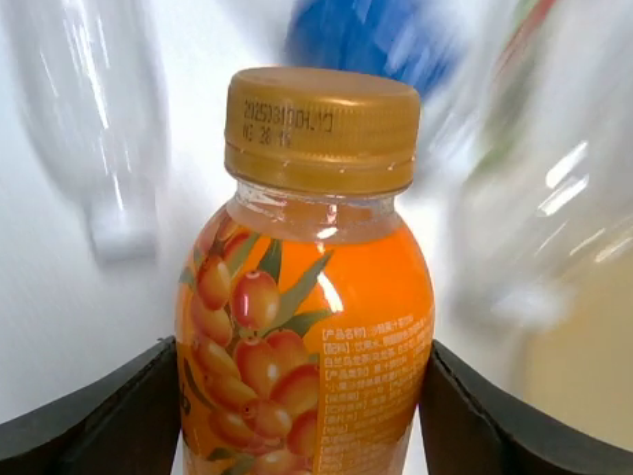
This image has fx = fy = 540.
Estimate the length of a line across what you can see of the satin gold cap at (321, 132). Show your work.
True size ≈ 3.5 cm
Endpoints: (226, 124), (415, 140)
Size in pixels = √((415 − 226)² + (140 − 124)²) = 190 px
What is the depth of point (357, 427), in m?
0.109
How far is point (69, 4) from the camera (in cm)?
27.0
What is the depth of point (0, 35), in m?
0.264
